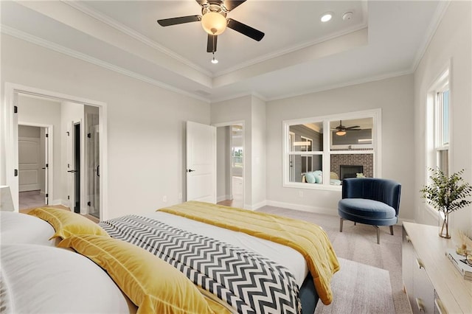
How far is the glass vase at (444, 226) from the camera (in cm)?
148.1
